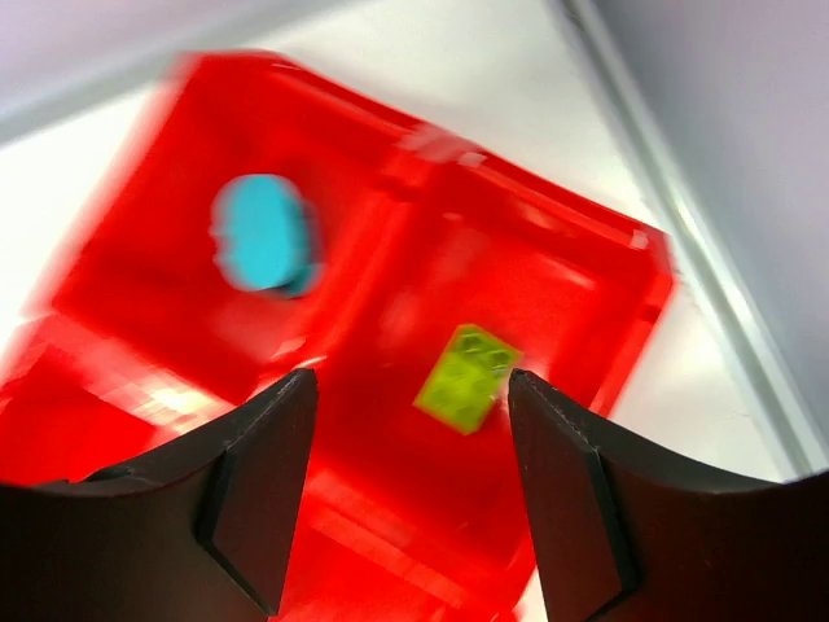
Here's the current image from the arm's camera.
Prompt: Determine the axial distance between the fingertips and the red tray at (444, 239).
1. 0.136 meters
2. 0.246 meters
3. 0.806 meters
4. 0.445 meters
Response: 1. 0.136 meters

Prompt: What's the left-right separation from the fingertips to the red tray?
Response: right: 0.019 meters

